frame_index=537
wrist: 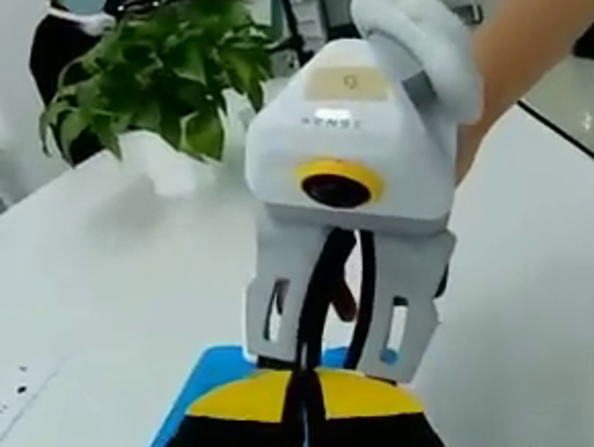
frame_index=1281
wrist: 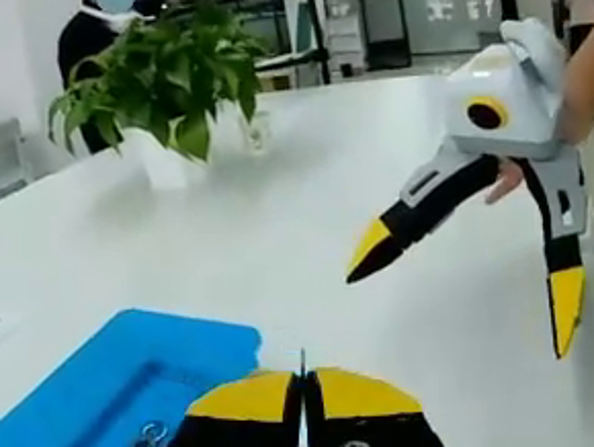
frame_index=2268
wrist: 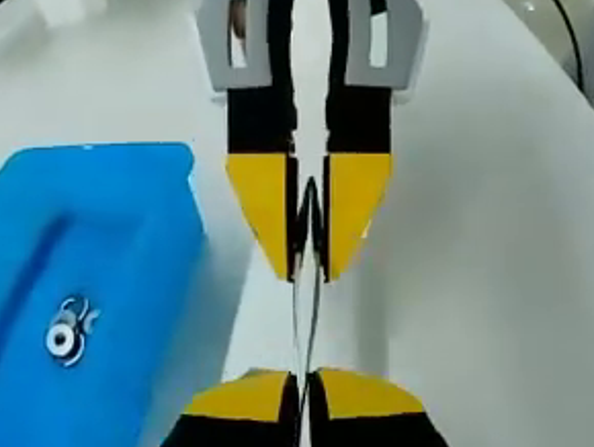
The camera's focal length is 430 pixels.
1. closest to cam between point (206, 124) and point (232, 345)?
Point (232, 345).
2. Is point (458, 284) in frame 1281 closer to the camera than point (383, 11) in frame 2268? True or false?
False.
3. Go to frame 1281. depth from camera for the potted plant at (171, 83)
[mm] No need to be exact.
About 624 mm.
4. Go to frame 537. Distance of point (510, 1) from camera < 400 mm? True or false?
True.
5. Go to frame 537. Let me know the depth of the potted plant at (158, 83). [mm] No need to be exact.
About 567 mm.
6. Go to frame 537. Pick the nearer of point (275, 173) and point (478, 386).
Point (275, 173).
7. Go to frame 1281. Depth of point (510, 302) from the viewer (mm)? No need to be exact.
About 323 mm.
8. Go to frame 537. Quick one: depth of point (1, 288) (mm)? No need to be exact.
About 519 mm.
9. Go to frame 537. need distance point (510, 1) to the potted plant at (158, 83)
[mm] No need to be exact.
About 491 mm.
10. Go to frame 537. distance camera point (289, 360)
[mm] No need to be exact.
About 169 mm.
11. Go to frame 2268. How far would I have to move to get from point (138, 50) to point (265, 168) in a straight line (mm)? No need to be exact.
About 366 mm.
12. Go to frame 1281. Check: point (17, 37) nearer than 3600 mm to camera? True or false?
True.
